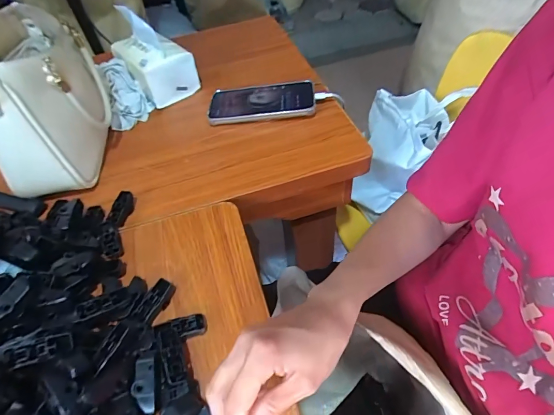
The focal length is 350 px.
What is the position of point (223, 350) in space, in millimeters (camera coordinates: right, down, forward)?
(-50, 135, 331)

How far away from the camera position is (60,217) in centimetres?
41.0

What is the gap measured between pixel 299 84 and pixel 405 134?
21.7 centimetres

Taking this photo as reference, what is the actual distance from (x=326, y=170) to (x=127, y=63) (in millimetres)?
382

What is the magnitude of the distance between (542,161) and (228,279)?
291mm

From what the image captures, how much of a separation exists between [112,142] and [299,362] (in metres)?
0.46

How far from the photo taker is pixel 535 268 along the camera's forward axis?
0.23 meters

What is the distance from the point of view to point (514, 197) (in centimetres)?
25.0

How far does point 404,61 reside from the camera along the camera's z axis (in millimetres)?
1635

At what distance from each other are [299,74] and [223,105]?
7.00 inches

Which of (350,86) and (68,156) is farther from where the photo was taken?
(350,86)

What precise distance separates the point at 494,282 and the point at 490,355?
65mm

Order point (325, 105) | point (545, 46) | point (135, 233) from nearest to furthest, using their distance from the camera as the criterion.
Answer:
point (545, 46)
point (135, 233)
point (325, 105)

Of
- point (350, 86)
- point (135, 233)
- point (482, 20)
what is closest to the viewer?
point (135, 233)

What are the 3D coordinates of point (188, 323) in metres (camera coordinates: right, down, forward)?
(-0.085, 0.111, 0.338)

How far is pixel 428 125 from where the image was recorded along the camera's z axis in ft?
2.45

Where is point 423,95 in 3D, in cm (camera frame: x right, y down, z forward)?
(32.2, -24.7, 77.4)

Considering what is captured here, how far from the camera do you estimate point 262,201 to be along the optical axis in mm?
471

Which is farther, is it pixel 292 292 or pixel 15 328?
pixel 292 292

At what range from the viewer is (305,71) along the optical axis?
649 mm

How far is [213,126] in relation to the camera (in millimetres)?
541

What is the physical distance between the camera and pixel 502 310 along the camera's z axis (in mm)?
326

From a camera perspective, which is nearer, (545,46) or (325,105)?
(545,46)
